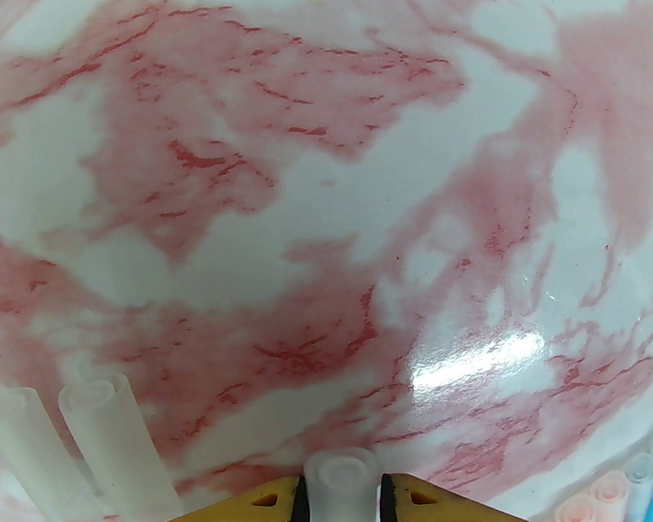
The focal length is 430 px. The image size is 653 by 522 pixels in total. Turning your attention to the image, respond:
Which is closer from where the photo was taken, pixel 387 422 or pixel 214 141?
pixel 214 141

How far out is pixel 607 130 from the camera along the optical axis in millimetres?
77

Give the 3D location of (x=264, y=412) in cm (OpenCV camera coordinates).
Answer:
(-1.2, 3.0, 8.2)

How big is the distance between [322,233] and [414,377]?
36 mm

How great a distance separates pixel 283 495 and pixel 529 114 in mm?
89

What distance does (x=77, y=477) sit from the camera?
0.259 ft

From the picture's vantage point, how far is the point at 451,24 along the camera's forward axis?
0.066 m

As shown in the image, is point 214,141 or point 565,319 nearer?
point 214,141

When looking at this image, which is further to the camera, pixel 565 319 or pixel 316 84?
pixel 565 319

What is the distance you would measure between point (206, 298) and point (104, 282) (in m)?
0.019

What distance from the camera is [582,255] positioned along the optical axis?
3.32 inches

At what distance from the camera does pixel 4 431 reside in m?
0.069

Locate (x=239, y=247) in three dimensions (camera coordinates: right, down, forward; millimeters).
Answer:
(-15, -2, 72)

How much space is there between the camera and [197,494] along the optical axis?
3.36 inches

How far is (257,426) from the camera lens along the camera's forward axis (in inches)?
3.24

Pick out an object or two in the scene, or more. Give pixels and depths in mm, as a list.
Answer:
- frosted translucent pen cap (340, 506): 85 mm

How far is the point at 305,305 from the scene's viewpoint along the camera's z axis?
0.077 m
